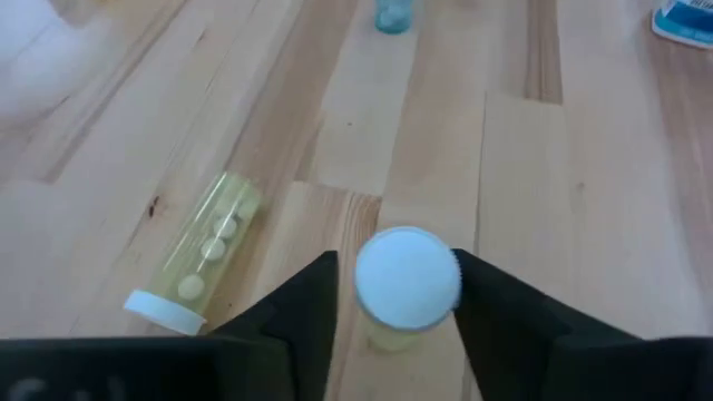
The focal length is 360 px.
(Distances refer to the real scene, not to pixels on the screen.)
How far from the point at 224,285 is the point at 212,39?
0.517 ft

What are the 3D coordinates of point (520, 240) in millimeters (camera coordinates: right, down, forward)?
(71, 16, 160)

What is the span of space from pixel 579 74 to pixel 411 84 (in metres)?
0.10

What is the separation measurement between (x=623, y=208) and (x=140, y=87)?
0.26m

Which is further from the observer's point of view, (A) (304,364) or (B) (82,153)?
(B) (82,153)

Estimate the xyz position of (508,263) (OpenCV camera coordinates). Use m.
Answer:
(0.064, 0.026, 0.154)

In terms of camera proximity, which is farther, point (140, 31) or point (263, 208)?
point (140, 31)

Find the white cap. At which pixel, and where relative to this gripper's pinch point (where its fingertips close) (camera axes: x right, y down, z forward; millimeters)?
(451, 280), offset (12, -1, -24)

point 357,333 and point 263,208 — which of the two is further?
point 263,208

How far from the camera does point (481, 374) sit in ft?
0.28

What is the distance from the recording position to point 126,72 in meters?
0.21

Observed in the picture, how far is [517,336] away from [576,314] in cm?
1.1

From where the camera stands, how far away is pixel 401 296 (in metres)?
0.08

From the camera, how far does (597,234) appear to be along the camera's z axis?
0.530 feet

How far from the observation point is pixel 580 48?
222mm

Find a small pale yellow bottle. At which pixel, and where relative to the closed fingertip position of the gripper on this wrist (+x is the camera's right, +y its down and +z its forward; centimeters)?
[407, 283], offset (0.1, 0.0, -2.4)

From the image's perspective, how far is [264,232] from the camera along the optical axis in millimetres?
160

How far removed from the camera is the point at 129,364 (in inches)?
1.44

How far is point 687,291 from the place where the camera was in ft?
0.49
